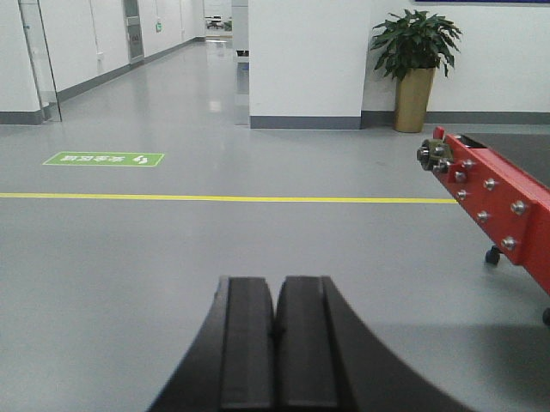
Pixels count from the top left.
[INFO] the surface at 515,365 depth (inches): 49.8
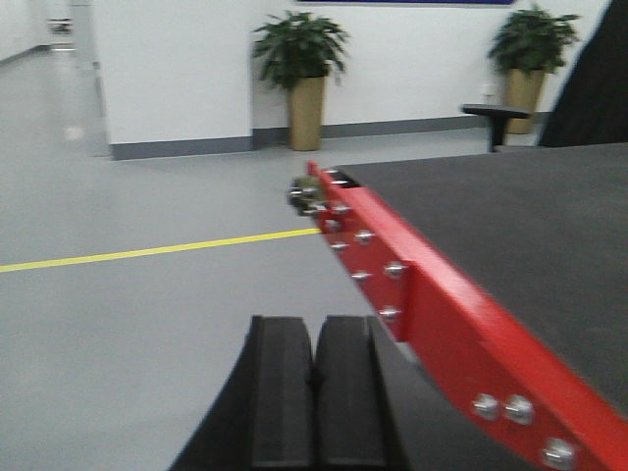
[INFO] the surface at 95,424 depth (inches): 49.0
